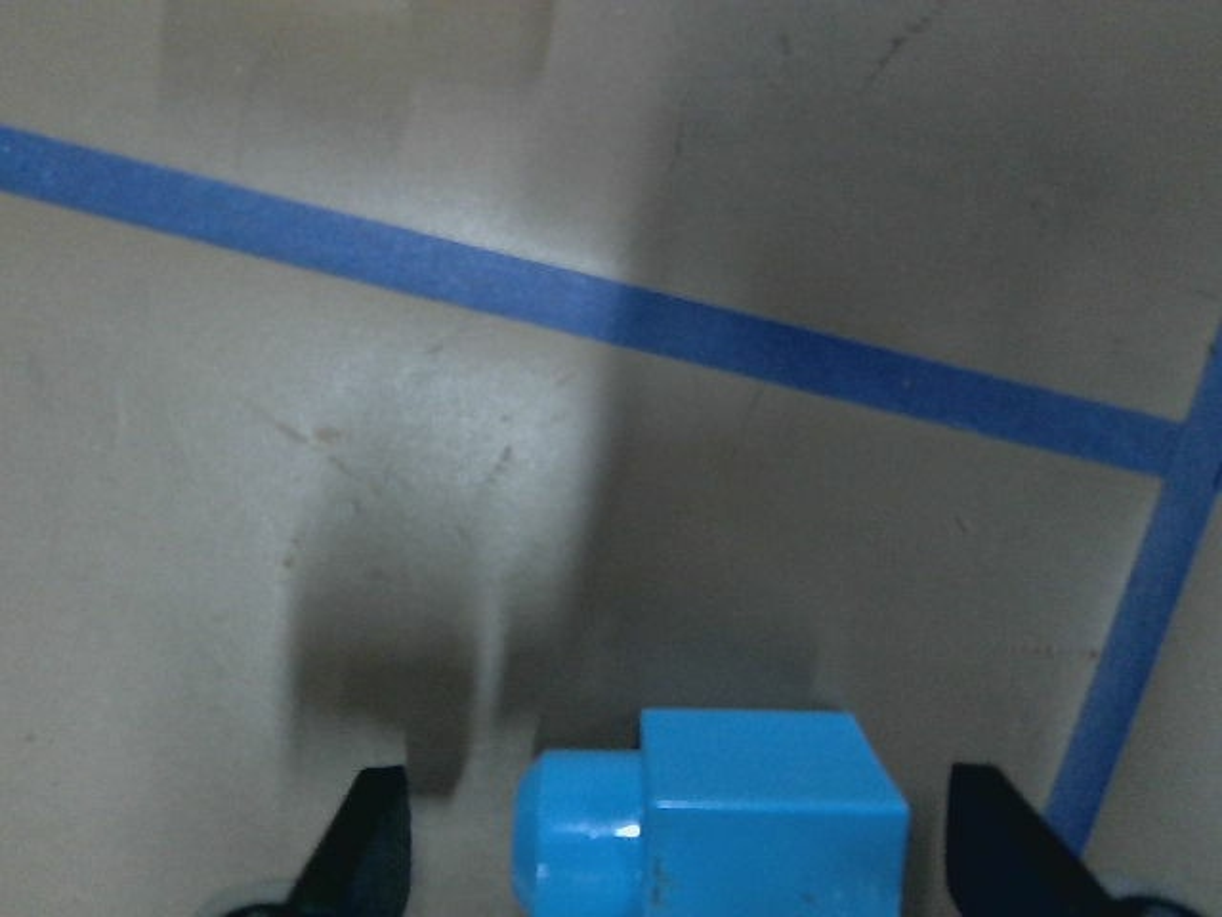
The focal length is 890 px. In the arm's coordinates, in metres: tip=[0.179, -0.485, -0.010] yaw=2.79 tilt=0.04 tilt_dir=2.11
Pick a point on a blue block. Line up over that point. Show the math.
Blue block: at (745, 812)
Spot straight below the gripper: (684, 779)
Error right in the picture ≈ 0.006 m
Error up in the picture ≈ 0.011 m (measured in the arm's xy plane; from this camera angle, the point appears below the landing spot)
Picture right, in the arm's axes = (cos(yaw), sin(yaw)) = (cos(2.79), sin(2.79)) = (-0.939, 0.344)
Picture up, in the arm's axes = (-sin(yaw), cos(yaw)) = (-0.344, -0.939)
Move = error right × picture right + error up × picture up = 0.006 × (-0.939, 0.344) + 0.011 × (-0.344, -0.939) = (-0.009, -0.008) m
Target = tip + move = (0.179, -0.485) + (-0.009, -0.008) = (0.170, -0.493) m
Length of the move = √((-0.009)² + (-0.008)²) = 0.012 m
Lined up before the move (within 0.02 m)? 0.012 < 0.02, so yes
